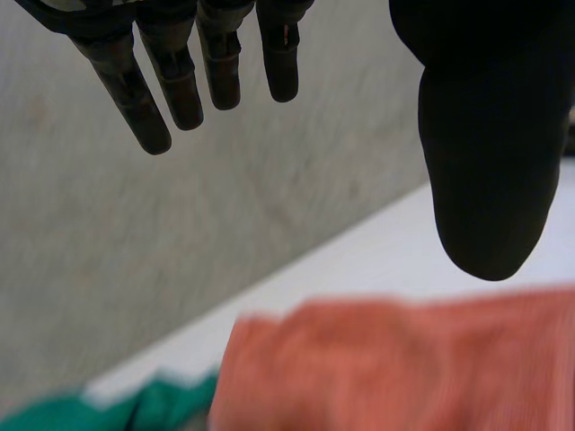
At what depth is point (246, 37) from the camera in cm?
64.4

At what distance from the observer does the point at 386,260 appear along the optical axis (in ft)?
1.71

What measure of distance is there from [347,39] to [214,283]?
561mm

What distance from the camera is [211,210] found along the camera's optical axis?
0.63 m

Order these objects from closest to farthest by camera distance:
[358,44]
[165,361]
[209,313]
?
[165,361]
[209,313]
[358,44]

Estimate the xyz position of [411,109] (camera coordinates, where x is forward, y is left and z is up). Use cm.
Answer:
(81.1, -28.5, 25.3)

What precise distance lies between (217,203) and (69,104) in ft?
0.90

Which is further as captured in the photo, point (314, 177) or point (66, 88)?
point (314, 177)

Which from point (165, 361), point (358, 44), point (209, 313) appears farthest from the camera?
point (358, 44)

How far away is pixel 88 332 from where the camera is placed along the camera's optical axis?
0.56 metres

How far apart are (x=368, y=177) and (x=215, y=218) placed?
1.135ft

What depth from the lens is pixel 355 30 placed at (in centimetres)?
73.9

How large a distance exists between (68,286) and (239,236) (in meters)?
0.28

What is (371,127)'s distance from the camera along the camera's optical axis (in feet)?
2.51

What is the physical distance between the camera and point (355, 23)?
0.74 meters

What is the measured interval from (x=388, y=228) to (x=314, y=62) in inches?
14.19

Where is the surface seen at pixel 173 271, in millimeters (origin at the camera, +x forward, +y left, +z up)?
(606, 197, -91)

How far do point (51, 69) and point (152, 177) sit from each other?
0.689 feet

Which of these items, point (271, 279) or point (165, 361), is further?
point (271, 279)

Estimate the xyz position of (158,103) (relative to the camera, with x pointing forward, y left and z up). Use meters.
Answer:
(0.585, 0.216, 0.192)

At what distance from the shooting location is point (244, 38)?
0.64m

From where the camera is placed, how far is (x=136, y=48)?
0.57m

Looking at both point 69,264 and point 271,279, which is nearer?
point 69,264
